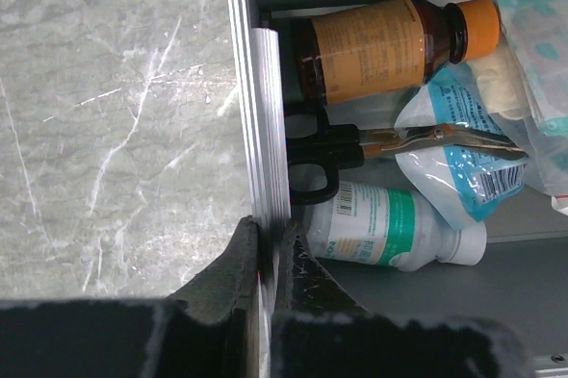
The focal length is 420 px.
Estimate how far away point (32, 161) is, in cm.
24.9
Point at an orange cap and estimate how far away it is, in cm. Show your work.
Position in the image: (480, 14)
Opposite edges: (467, 30), (500, 26)
Apparent size = √((500 - 467)² + (30 - 26)²) = 33 px
Physical size ≈ 1.6 cm
Depth = focal length × physical size / apparent size = 420 × 1.6 / 33 = 20.4 cm
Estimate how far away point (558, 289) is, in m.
0.20
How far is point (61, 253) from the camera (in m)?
0.27
